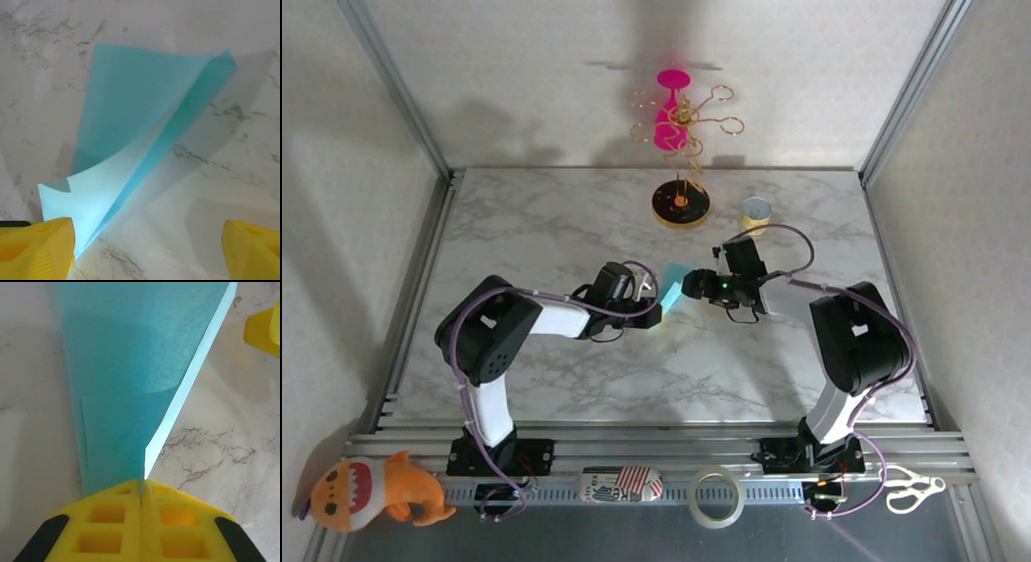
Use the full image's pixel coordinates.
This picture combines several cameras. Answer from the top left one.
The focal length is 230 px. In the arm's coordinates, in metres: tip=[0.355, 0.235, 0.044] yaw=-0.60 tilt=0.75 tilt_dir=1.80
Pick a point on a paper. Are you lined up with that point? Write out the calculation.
Paper: at (130, 116)
Where the gripper would land if lowered vertically: (182, 214)
Gap right in the image ≈ -0.033 m
Gap up in the image ≈ 0.053 m
Image right, in the arm's axes = (cos(yaw), sin(yaw)) = (cos(-0.60), sin(-0.60)) = (0.825, -0.565)
Image up, in the arm's axes = (-sin(yaw), cos(yaw)) = (0.565, 0.825)
Move = gap right × image right + gap up × image up = -0.033 × (0.825, -0.565) + 0.053 × (0.565, 0.825) = (0.003, 0.062) m
Target = tip + move = (0.355, 0.235) + (0.003, 0.062) = (0.358, 0.297) m
Distance to move = √(0.003² + 0.062²) = 0.062 m
Lined up (within 0.02 m)? 0.062 ≥ 0.02, so no
